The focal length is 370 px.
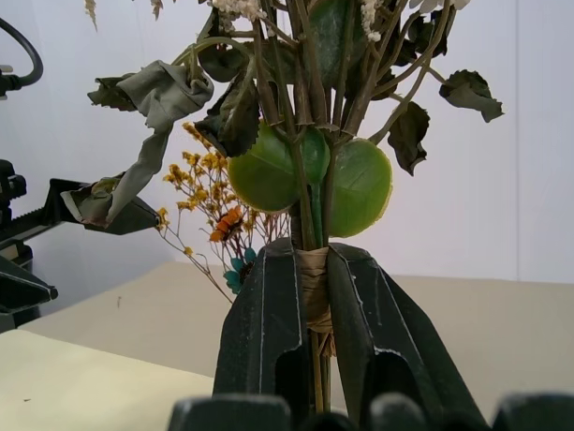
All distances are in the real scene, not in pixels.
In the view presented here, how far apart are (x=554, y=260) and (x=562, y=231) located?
0.05 m

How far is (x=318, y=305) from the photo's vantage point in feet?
0.32

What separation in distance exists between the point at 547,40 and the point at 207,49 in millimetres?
627

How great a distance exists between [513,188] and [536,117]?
0.11m

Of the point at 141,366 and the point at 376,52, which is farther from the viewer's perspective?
the point at 141,366

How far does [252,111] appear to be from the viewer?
0.10 metres

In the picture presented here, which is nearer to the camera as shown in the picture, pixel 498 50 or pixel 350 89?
pixel 350 89

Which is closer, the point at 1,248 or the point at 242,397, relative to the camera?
the point at 242,397

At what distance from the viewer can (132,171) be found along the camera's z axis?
13.7 cm

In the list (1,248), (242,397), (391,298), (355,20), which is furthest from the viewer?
(1,248)

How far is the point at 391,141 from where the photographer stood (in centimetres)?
13.2

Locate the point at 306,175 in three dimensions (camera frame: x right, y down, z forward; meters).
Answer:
(0.005, -0.011, 0.099)

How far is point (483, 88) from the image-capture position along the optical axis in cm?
12.2

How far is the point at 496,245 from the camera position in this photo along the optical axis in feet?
2.06

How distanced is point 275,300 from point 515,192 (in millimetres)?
649

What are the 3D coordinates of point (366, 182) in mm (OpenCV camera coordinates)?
(22, -9, 102)

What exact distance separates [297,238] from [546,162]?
621 mm

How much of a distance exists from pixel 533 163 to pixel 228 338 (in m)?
0.66

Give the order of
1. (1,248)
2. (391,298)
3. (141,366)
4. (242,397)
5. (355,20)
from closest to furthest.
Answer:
1. (242,397)
2. (391,298)
3. (355,20)
4. (1,248)
5. (141,366)

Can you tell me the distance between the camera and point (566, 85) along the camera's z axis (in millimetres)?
543

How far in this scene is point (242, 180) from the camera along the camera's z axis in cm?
10.2

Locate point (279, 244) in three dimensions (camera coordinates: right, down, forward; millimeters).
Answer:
(-2, 8, 103)

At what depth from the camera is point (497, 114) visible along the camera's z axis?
0.392ft
